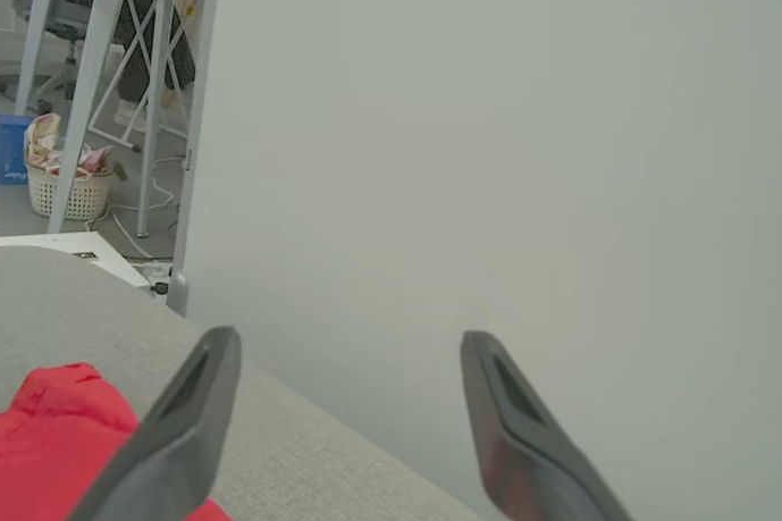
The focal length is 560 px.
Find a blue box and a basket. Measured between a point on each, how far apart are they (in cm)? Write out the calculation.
Blue box: at (6, 124), depth ~ 170.0 cm
Basket: at (91, 186), depth ~ 159.2 cm
Gap in the image plane ~ 37.9 cm
Depth gap = 170.0 - 159.2 = 10.8 cm
Total distance = sqrt(gap in the image plane**2 + depth gap**2) = sqrt(37.9**2 + 10.8**2) = 39.4 cm
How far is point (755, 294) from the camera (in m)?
0.451
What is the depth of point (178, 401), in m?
0.091
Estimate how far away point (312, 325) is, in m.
0.780
